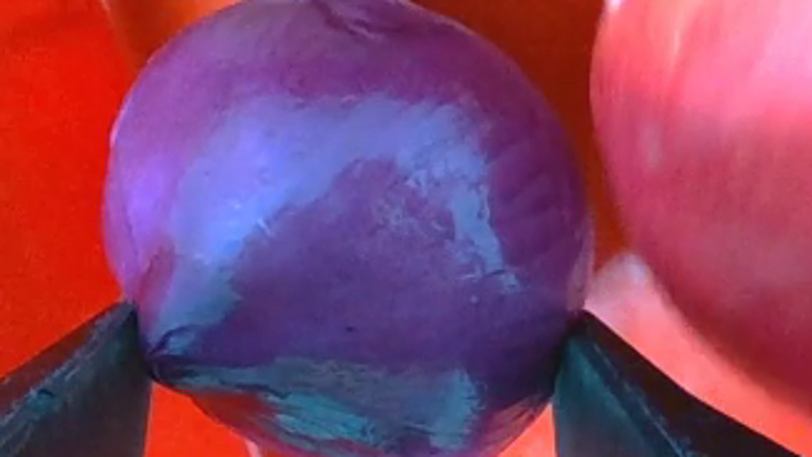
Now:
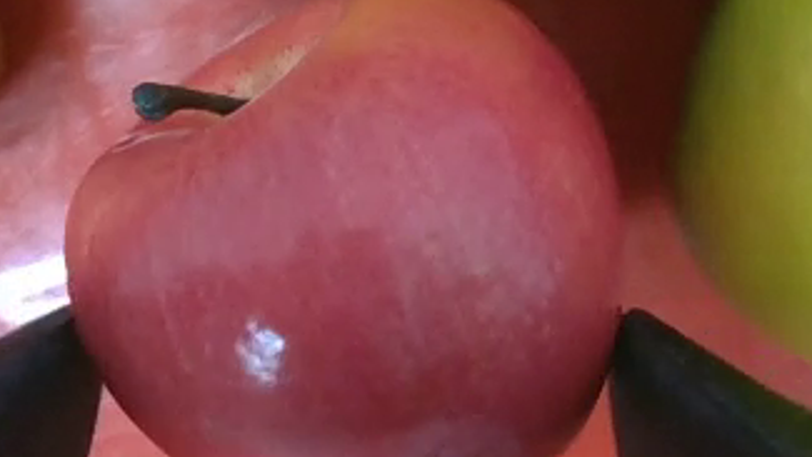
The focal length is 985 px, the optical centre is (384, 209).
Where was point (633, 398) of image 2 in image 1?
on the gripper
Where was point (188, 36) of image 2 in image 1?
out of view
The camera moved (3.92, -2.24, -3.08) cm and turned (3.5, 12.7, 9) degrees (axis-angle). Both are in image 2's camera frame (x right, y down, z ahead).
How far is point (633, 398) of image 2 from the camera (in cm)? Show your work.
Same point in image 1: it moves with the camera, so can't triangulate
Depth by eye ~ 13.6 cm
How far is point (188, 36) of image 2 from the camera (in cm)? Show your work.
Same point in image 1: out of view, so can't triangulate
Depth by eye ~ 17.7 cm
